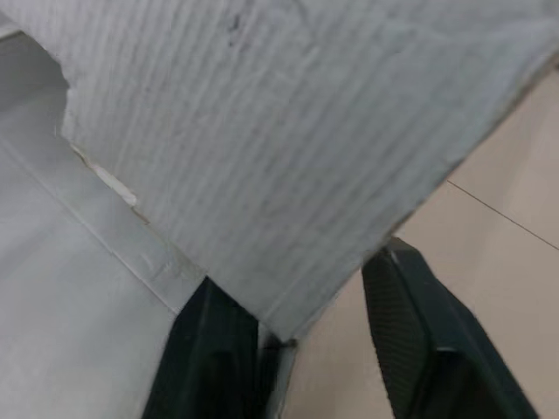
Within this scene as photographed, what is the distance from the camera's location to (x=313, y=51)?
52mm

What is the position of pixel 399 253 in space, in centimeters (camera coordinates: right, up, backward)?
(2.6, -0.9, -7.5)

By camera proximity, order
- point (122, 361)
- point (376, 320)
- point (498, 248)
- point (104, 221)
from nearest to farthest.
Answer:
point (376, 320)
point (122, 361)
point (104, 221)
point (498, 248)

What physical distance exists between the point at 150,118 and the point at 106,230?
0.106 metres

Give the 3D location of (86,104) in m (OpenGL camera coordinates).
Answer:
(-0.039, 0.022, -0.068)

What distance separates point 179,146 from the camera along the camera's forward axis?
0.201 feet

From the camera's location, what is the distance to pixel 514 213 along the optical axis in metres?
0.196

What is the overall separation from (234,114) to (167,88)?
0.014 meters

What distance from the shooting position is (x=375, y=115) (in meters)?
0.052

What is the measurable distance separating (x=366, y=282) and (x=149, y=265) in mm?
98

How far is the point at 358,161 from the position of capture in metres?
0.053

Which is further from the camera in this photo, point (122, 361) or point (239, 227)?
point (122, 361)

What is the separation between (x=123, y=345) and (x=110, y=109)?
0.100m

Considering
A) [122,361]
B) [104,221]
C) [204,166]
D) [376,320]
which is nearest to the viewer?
[204,166]

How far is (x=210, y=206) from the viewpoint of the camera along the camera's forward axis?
6.2 centimetres

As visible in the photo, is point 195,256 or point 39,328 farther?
point 39,328

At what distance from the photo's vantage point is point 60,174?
0.530 ft

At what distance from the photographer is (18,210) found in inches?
5.89

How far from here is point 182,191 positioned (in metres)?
0.063

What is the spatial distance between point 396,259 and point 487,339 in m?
0.022

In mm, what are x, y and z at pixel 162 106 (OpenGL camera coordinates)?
(-21, 19, -62)
